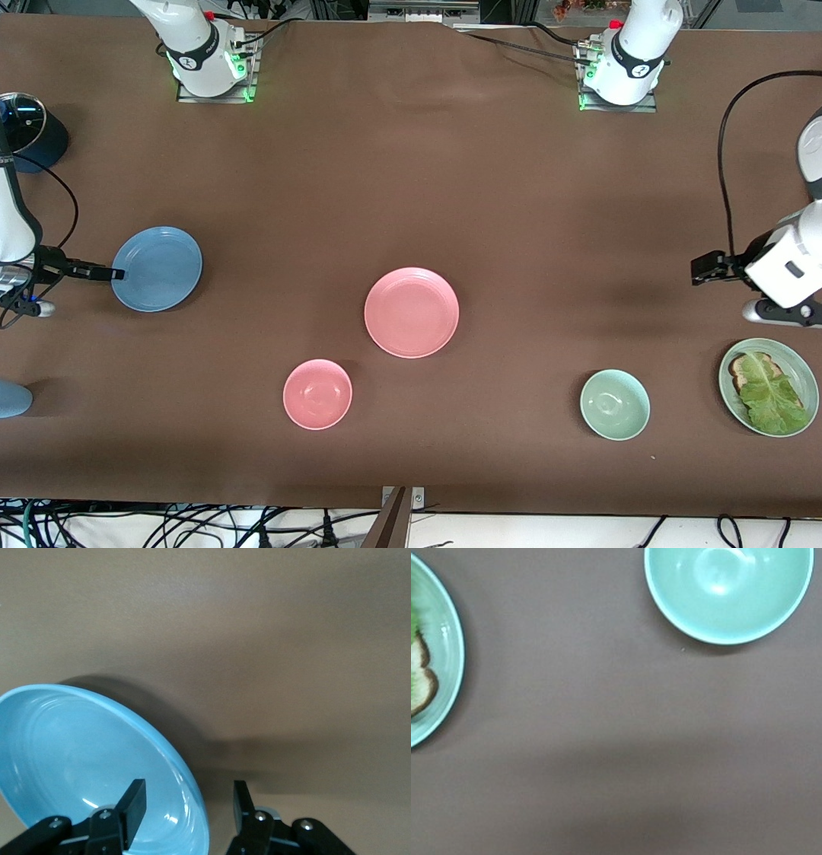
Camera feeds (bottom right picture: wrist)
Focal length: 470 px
Along the viewing direction, how far away is the green bowl at (727, 555) (m)? Digits only. -> 0.428
depth of the point at (773, 549)
Measure in m. Digits only. -> 0.415
I want to know how far the point at (517, 762) is from the camera. Measure in m. Digits only. -> 0.458
